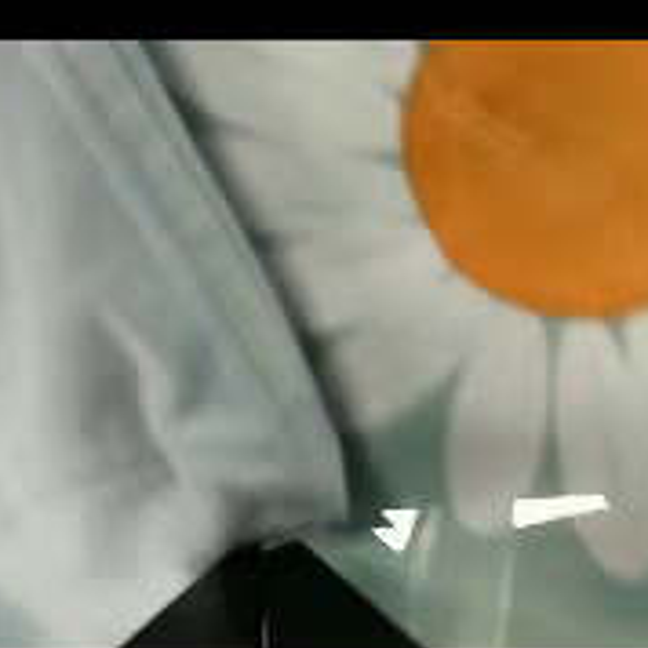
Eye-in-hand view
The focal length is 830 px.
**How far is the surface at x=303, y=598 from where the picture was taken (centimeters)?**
15.0 cm

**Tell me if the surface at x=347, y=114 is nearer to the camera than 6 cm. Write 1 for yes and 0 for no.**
0

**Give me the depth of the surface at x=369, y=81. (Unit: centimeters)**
12.0 cm

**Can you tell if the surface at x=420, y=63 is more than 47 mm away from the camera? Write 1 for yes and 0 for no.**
1

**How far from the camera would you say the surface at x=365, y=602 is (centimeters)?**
14.8 cm

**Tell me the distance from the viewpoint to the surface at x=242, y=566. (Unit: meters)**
0.165 m

